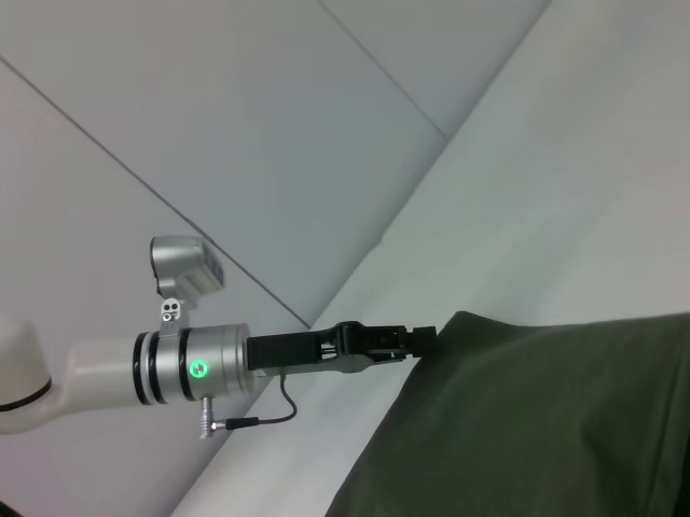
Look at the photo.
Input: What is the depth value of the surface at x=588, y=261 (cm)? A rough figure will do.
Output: It's about 49 cm away.
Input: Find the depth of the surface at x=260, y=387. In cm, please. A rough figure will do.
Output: About 89 cm from the camera.
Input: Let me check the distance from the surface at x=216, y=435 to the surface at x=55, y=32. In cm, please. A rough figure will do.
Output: Roughly 55 cm.
